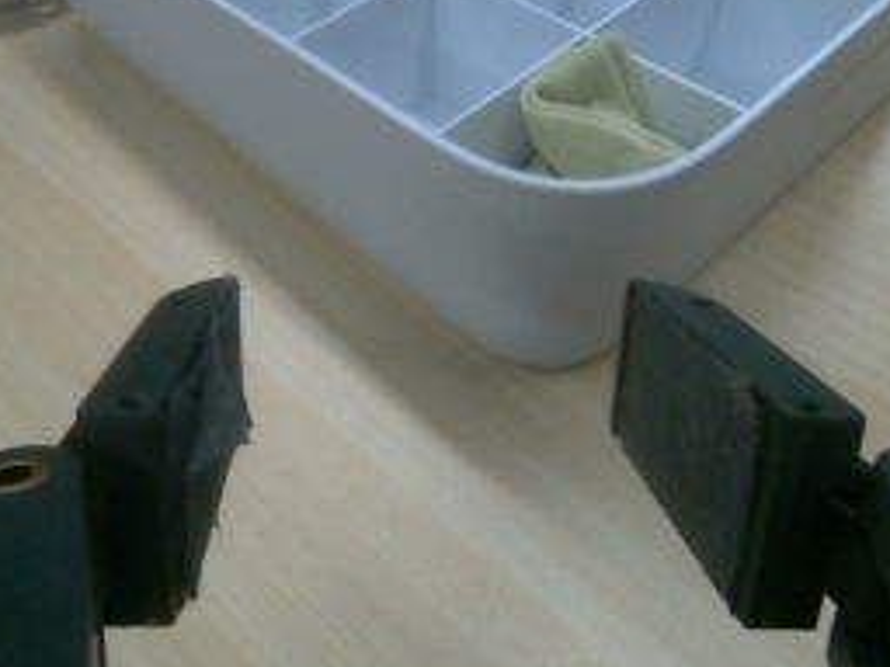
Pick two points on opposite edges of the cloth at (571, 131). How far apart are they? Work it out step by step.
Real size ~ 3.4 cm
Edges: (533, 154), (641, 91)
Size in pixels = sqrt((641 - 533)**2 + (154 - 91)**2) = 125 px
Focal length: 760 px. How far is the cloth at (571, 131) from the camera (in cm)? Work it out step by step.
Depth = focal length * real size / size in pixels = 760 * 3.4 / 125 = 20.7 cm
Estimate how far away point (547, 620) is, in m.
0.17
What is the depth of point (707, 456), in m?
0.08
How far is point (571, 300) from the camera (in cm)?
17.8
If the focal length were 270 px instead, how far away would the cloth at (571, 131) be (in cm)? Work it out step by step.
Depth = focal length * real size / size in pixels = 270 * 3.4 / 125 = 7.3 cm
